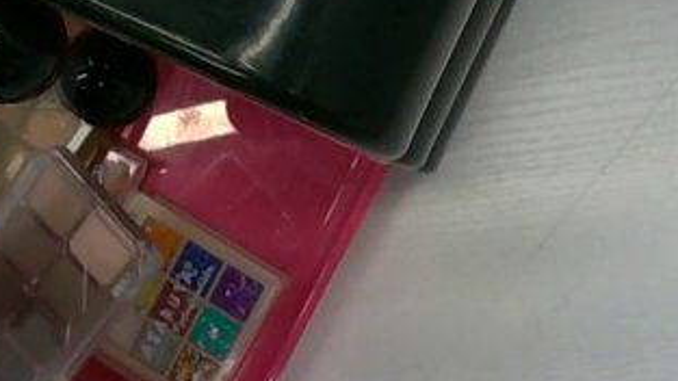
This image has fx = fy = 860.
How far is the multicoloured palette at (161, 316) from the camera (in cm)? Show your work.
True size ≈ 6.7 cm
Opposite edges: (128, 372), (211, 235)
Size in pixels = √((211 - 128)² + (372 - 235)²) = 160 px
Distance from the camera = focal length × true size / size in pixels = 860 × 6.7 / 160 = 36.0 cm
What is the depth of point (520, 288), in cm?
33.8
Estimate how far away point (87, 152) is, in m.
0.33
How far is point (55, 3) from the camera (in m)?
0.17
